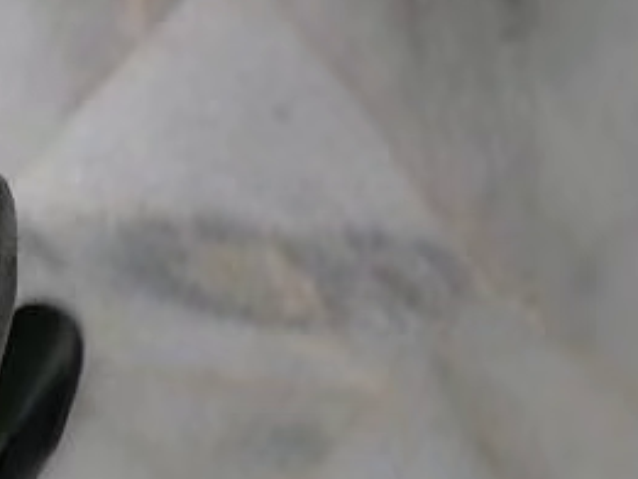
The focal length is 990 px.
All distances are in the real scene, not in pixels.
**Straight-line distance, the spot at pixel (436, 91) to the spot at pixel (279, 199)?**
154 millimeters

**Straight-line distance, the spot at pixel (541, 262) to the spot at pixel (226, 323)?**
241 millimeters

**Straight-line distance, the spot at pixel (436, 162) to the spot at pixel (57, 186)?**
300 millimeters

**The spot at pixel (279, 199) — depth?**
771 millimeters

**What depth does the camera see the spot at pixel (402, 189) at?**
776 millimeters

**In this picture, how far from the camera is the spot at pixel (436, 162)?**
782 millimeters

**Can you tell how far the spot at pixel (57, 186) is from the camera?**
774 millimeters

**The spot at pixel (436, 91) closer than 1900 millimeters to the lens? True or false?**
true

